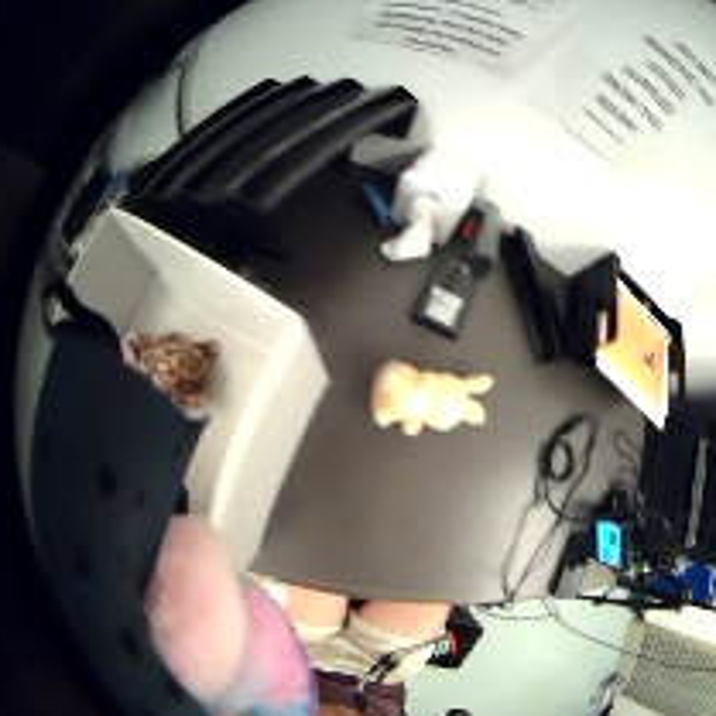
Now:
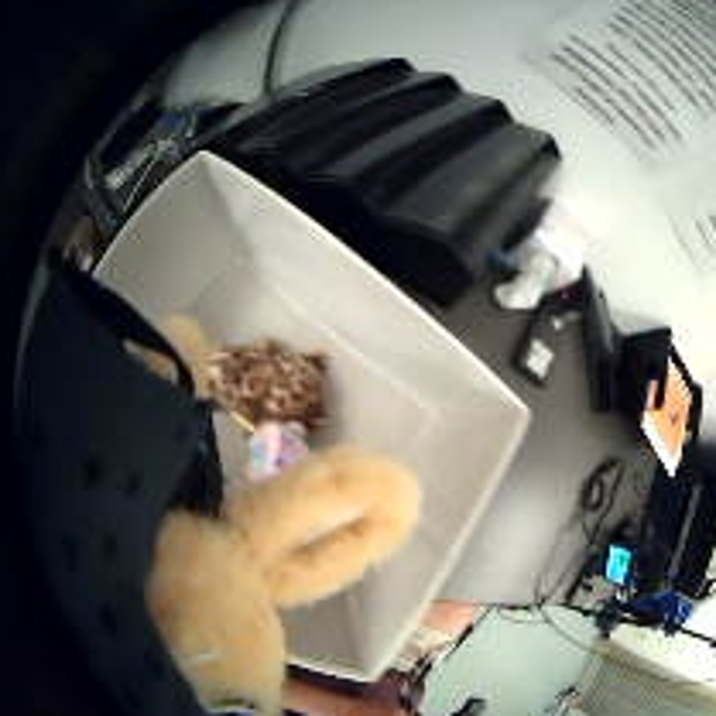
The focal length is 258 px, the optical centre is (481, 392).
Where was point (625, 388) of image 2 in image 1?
[576, 332]
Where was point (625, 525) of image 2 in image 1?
[612, 495]
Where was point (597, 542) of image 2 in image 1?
[572, 518]
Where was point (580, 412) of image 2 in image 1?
[519, 365]
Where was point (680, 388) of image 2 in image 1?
[650, 324]
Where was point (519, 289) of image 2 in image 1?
[405, 238]
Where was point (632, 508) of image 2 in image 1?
[617, 474]
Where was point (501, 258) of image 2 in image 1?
[385, 213]
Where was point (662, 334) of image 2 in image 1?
[607, 261]
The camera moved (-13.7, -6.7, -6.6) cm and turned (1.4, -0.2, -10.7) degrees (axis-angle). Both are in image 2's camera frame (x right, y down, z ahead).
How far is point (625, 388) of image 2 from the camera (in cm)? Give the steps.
In image 1: (576, 332)
Lens distortion: too large to triangulate
Estimated depth: about 56.3 cm
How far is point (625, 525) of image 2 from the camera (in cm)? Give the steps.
In image 1: (612, 495)
Lens distortion: too large to triangulate
Estimated depth: about 58.5 cm
